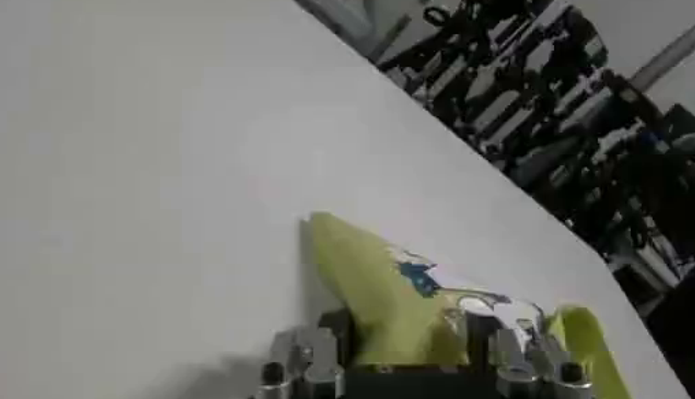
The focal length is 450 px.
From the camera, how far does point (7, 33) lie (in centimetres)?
18.5

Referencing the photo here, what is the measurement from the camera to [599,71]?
4.641 ft

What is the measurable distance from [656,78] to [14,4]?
203.9 centimetres

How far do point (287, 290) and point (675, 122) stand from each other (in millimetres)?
2067

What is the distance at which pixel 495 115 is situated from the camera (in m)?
1.29

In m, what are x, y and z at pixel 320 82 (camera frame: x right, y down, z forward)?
(-0.021, -0.095, 0.375)

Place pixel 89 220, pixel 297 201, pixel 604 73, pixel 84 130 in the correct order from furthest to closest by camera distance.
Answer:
pixel 604 73 → pixel 297 201 → pixel 84 130 → pixel 89 220

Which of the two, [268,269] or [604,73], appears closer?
[268,269]

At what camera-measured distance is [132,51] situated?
0.760 feet

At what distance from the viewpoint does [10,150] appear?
155 millimetres

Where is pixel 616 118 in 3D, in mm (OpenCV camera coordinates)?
(807, -245, 1303)

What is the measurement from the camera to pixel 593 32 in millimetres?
1157

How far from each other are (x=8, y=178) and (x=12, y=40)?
0.07m

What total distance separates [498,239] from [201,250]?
1.110 feet

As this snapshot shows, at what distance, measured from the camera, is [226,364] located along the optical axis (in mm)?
155

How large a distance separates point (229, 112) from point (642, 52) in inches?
74.80

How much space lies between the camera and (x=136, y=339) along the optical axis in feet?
0.46

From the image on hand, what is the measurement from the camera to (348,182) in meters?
0.30

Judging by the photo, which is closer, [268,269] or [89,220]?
[89,220]

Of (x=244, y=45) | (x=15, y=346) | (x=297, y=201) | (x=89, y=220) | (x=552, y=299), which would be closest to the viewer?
(x=15, y=346)

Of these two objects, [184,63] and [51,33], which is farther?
[184,63]

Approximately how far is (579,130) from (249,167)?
137.9cm

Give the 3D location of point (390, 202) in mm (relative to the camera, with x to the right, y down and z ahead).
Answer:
(32, 3, 325)
